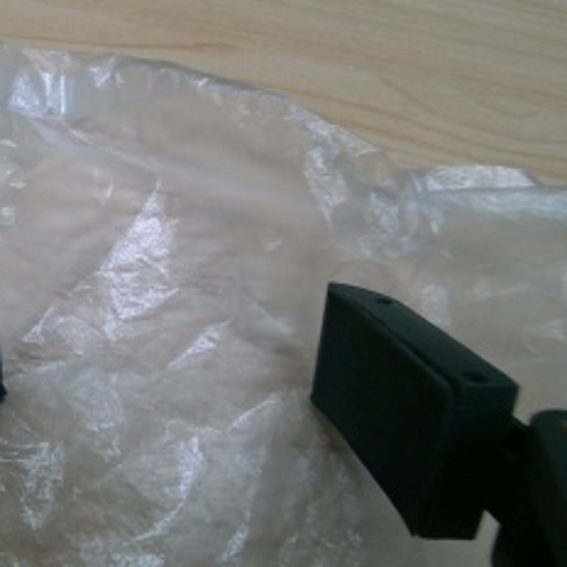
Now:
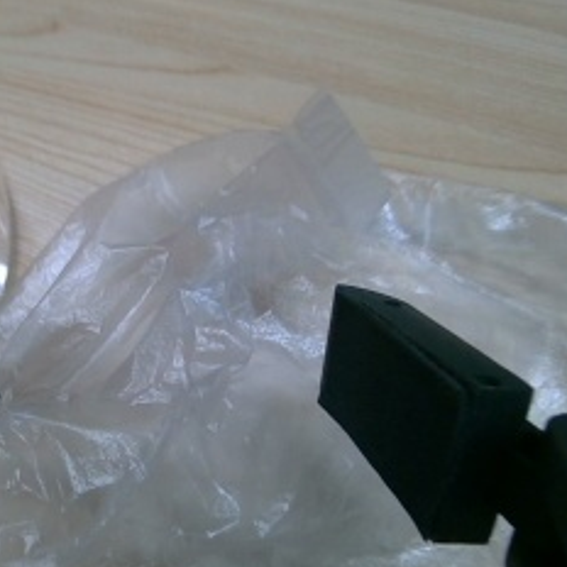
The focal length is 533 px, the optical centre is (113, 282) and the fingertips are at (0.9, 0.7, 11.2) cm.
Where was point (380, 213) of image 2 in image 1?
[12, 87]
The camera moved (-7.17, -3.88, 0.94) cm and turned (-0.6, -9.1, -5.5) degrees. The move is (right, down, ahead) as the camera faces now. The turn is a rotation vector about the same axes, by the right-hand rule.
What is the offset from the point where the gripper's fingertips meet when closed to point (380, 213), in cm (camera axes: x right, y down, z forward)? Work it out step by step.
In image 1: (12, 87)
Lens distortion: small
Corrected for the turn = (12, 87) rotated by (0.6, 9.1, 5.5) degrees = (117, 79)
Parallax in x = 117 - 380 = -263 px
Pixels from centre = 117 - 113 = 4 px
Depth = (focal length * move right - pixels from centre * move ahead) / parallax = (533 * (-7.17) - 4 * 0.94) / (-263) = (-3821.61 - 3.76) / (-263) = -3825.37 / (-263) = 14.5 cm
Right of the camera = (x - centre x) * depth / focal length = (380 - 113) * 14.5 / 533 = 7.3 cm
Down from the camera = (y - centre y) * depth / focal length = (213 - 282) * 14.5 / 533 = -1.9 cm
From the fingertips = (right, down, depth) - fingertips = (7.3, -1.9, 14.5) - (0.9, 0.7, 11.2) = (6.4, -2.6, 3.3) cm
Between the fingers? no
